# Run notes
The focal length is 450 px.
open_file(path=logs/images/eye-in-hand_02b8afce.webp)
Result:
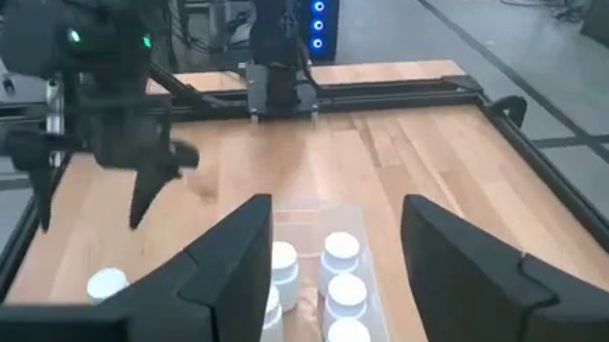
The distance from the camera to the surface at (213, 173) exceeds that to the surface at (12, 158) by 31.9 cm.
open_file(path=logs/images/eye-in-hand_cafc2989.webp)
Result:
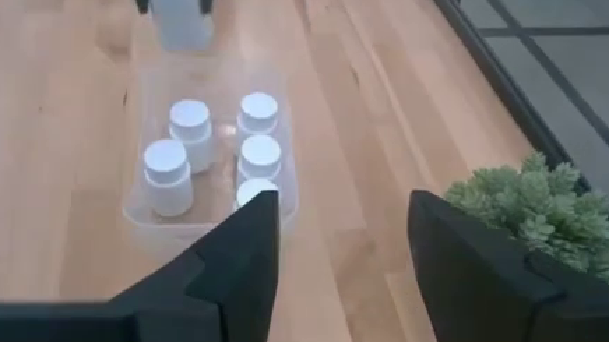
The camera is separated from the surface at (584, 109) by 208.9 cm.
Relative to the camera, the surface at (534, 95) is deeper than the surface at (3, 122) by 162.3 cm.
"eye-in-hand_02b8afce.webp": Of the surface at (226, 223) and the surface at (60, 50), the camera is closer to the surface at (226, 223).
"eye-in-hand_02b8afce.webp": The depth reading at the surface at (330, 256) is 47.4 cm.
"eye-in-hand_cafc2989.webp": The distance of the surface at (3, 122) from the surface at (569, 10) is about 302.1 cm.
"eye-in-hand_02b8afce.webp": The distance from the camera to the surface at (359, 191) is 65.7 cm.
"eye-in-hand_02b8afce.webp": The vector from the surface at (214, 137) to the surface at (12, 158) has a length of 40.8 cm.
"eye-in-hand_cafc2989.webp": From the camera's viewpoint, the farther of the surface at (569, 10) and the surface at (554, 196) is the surface at (569, 10).
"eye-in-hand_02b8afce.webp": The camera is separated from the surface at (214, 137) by 75.8 cm.
